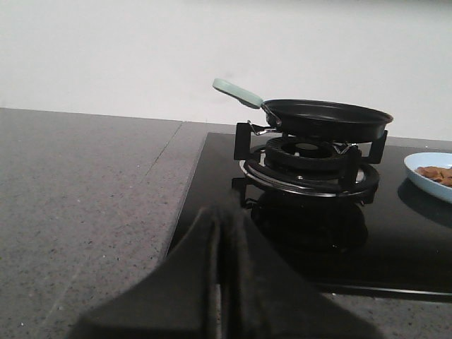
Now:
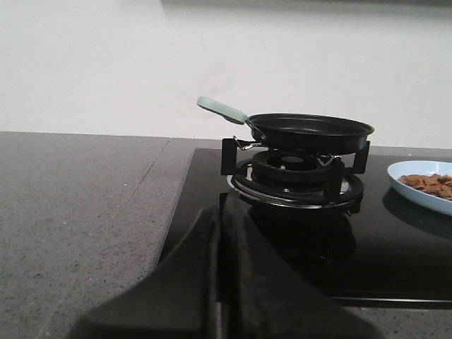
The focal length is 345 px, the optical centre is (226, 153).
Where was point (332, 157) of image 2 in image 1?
[349, 145]
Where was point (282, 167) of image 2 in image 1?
[297, 153]
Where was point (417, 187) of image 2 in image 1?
[434, 179]
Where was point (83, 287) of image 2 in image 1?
[96, 264]
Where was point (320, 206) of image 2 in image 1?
[334, 194]
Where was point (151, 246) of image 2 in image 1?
[163, 227]
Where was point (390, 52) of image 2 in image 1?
[412, 40]
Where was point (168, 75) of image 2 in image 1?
[183, 58]
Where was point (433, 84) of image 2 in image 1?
out of view
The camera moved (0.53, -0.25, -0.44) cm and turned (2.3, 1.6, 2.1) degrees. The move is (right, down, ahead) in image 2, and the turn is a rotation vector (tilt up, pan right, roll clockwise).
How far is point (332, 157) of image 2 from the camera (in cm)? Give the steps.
Same point in image 1: (349, 145)
Lens distortion: small
With the camera's turn undone = (349, 145) rotated by (-2.3, -1.6, -2.1) degrees = (338, 155)
Disparity in x = 338 − 332 = 6 px, too small to triangulate
Depth ≈ 41.5 cm
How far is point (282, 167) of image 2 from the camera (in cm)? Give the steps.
Same point in image 1: (297, 153)
Lens distortion: small
With the camera's turn undone = (297, 153) rotated by (-2.3, -1.6, -2.1) degrees = (287, 164)
Disparity in x = 287 − 282 = 5 px, too small to triangulate
Depth ≈ 45.9 cm
